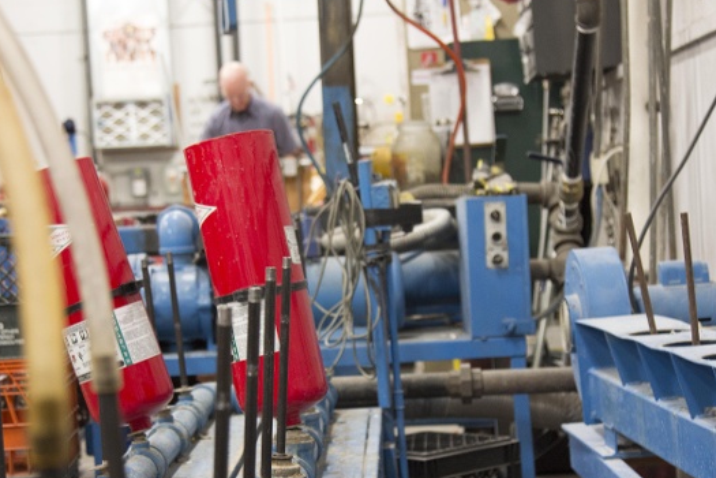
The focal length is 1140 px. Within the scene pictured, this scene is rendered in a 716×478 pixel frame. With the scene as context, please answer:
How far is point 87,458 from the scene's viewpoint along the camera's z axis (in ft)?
18.8

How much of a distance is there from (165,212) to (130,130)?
5.28 metres

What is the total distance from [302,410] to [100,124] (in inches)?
294

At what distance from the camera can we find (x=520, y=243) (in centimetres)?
419

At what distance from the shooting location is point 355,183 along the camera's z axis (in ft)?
11.7

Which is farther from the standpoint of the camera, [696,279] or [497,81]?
[497,81]

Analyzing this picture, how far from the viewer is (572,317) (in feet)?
10.3

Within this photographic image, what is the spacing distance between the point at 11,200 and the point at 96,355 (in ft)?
0.47

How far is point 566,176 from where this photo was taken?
173 inches

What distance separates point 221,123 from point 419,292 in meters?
2.42

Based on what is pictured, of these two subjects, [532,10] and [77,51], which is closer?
[532,10]

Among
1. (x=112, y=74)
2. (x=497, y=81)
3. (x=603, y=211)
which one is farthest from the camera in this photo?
(x=112, y=74)

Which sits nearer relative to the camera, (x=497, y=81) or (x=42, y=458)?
(x=42, y=458)

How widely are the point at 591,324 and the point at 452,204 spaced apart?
7.27ft

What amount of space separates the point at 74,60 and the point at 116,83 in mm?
536

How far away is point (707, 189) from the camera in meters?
3.70

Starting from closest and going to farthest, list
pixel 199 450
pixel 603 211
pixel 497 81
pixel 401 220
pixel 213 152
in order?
pixel 213 152, pixel 199 450, pixel 401 220, pixel 603 211, pixel 497 81

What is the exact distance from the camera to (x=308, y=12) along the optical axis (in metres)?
9.79

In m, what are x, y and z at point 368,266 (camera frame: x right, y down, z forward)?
(0.03, 0.09, 3.46)

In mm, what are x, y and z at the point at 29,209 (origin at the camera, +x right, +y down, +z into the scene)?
(-257, -23, 883)

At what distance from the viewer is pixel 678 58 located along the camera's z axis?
13.5 feet

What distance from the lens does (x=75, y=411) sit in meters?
3.11

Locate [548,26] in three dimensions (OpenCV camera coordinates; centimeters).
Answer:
(92, -102, 548)
